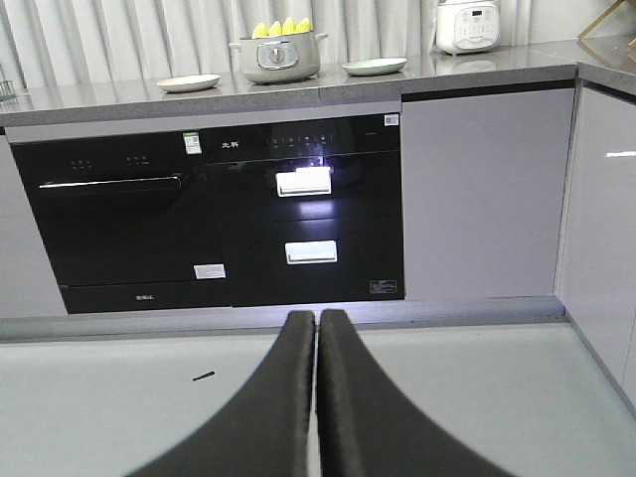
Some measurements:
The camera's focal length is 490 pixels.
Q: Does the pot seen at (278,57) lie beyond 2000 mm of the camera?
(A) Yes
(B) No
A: (B) No
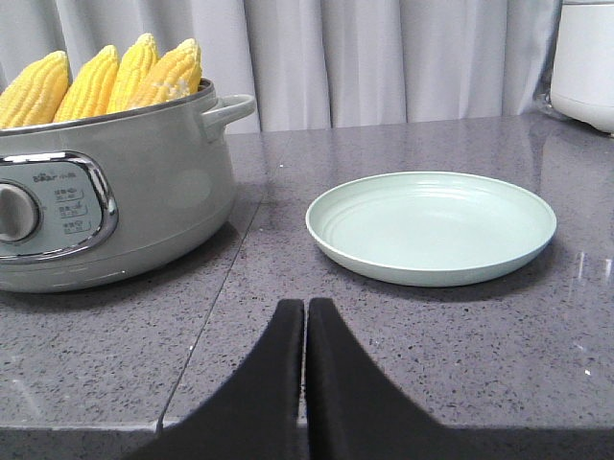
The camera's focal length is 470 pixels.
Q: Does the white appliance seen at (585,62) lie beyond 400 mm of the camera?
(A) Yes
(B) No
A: (A) Yes
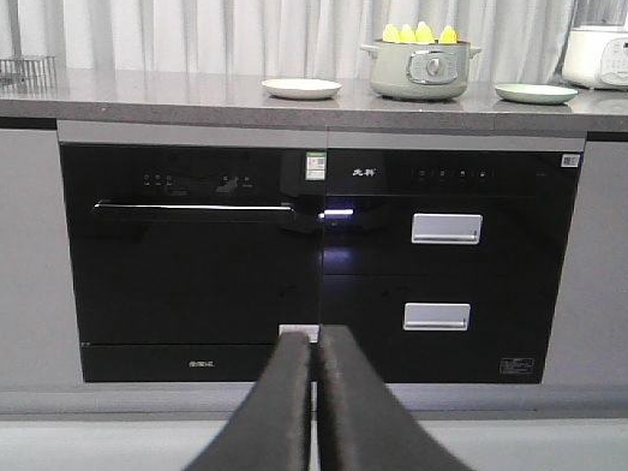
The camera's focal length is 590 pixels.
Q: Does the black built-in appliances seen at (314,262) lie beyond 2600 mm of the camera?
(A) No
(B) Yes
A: (A) No
